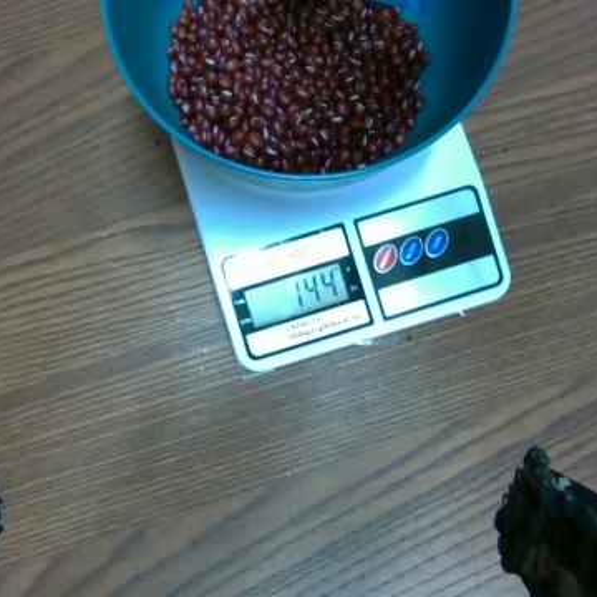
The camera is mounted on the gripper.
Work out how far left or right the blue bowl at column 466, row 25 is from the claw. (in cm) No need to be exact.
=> right: 9 centimeters
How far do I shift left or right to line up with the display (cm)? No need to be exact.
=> right: 3 centimeters
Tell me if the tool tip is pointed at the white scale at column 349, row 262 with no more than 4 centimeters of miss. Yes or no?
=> no
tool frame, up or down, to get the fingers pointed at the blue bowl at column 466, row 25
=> up
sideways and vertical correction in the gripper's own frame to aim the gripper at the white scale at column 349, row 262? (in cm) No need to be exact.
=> right: 5 centimeters, then down: 4 centimeters
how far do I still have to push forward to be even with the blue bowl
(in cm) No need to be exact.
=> 19 centimeters
